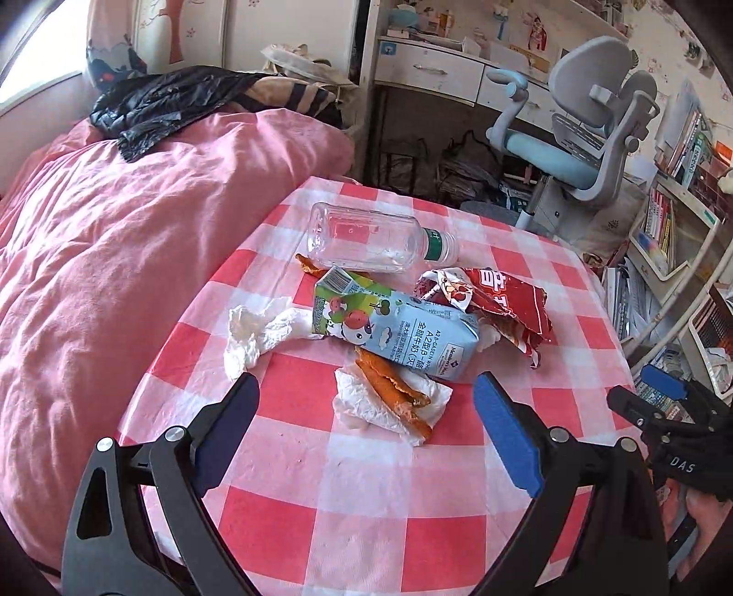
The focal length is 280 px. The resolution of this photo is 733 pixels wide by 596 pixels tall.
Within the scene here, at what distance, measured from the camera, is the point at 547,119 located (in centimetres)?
79.8

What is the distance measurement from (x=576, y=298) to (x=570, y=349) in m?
0.107

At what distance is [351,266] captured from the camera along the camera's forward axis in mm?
259

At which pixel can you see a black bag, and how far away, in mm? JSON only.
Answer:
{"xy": [160, 106], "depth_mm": 452}

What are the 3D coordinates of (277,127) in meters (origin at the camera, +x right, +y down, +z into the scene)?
(-0.171, -0.337, 0.466)

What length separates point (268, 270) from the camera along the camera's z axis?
0.272 m

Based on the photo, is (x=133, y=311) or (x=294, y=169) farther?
(x=294, y=169)

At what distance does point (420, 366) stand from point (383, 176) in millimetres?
1309

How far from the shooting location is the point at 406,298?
0.721 feet

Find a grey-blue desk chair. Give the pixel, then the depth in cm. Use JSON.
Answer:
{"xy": [572, 151], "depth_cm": 53.3}

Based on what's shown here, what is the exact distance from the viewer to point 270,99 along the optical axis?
53.2 cm

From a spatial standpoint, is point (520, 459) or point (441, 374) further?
point (441, 374)

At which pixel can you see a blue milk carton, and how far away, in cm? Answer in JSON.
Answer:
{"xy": [398, 330], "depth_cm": 19.9}

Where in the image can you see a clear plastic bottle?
[366,239]

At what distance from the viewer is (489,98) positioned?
2.679 feet

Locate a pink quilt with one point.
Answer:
(114, 274)

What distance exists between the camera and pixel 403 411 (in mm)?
158

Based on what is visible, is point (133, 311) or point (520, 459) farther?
point (133, 311)

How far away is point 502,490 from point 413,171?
1380 millimetres

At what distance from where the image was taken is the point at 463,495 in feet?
0.486

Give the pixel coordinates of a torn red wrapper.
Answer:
[499, 298]

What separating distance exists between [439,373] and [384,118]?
1.615 metres

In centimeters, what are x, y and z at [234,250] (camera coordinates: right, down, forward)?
(-14.4, -5.4, 28.8)
